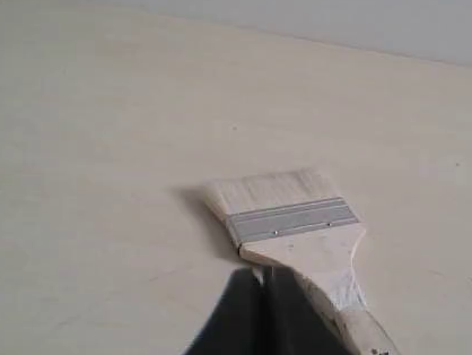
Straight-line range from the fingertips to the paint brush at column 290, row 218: 285 mm.
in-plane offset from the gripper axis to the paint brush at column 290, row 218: 24 mm to the right, 109 mm down.
